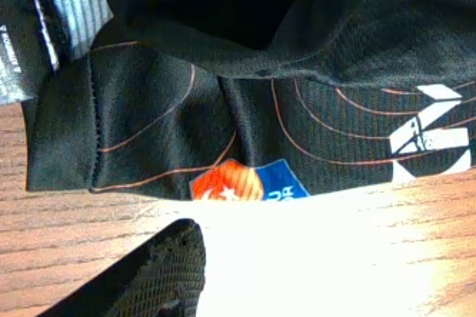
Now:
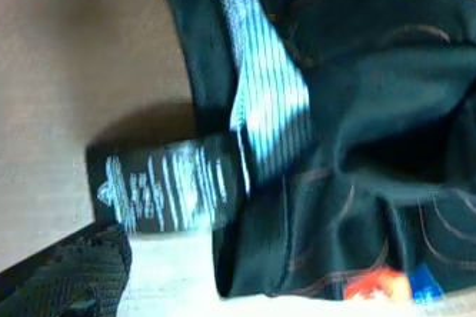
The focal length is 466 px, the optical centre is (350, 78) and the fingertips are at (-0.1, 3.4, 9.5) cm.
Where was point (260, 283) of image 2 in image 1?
[68, 174]
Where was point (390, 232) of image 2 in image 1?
[234, 119]
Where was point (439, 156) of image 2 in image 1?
[280, 27]
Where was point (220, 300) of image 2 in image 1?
[28, 193]
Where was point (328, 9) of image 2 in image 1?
out of view
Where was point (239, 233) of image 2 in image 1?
[40, 113]
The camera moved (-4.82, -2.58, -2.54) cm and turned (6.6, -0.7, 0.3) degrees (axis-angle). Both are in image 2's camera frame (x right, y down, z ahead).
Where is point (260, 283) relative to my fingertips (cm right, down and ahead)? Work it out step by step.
In image 1: (68, 174)
Lens distortion: small
With the camera's turn undone = (68, 174) rotated by (-6.6, 0.7, -0.3) degrees = (68, 232)
Disparity in x = 68 - 260 = -192 px
Pixels from centre = 68 - 350 = -282 px
Depth = (focal length * move right - pixels from centre * move ahead) / disparity = (466 * (-4.82) - (-282) * (-2.54)) / (-192) = (-2246.12 - 716.28) / (-192) = -2962.4 / (-192) = 15.4 cm
Right of the camera = (x - centre x) * depth / focal length = (260 - 350) * 15.4 / 466 = -3.0 cm
Down from the camera = (y - centre y) * depth / focal length = (283 - 78) * 15.4 / 466 = 6.8 cm
Offset = (right, down, depth) - fingertips = (-3.0, 6.8, 15.4) - (-0.1, 3.4, 9.5) = (-2.9, 3.4, 5.9) cm
Is that point where the fingertips would close? no
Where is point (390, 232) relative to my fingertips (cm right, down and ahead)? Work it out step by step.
In image 1: (234, 119)
Lens distortion: small
With the camera's turn undone = (234, 119) rotated by (-6.6, 0.7, -0.3) degrees = (238, 174)
Disparity in x = 238 - 390 = -152 px
Pixels from centre = 238 - 350 = -112 px
Depth = (focal length * move right - pixels from centre * move ahead) / disparity = (466 * (-4.82) - (-112) * (-2.54)) / (-152) = (-2246.12 - 284.48) / (-152) = -2530.6 / (-152) = 16.6 cm
Right of the camera = (x - centre x) * depth / focal length = (390 - 350) * 16.6 / 466 = 1.4 cm
Down from the camera = (y - centre y) * depth / focal length = (232 - 78) * 16.6 / 466 = 5.5 cm
Offset = (right, down, depth) - fingertips = (1.4, 5.5, 16.6) - (-0.1, 3.4, 9.5) = (1.5, 2.1, 7.1) cm
Is that point where the fingertips would close? no
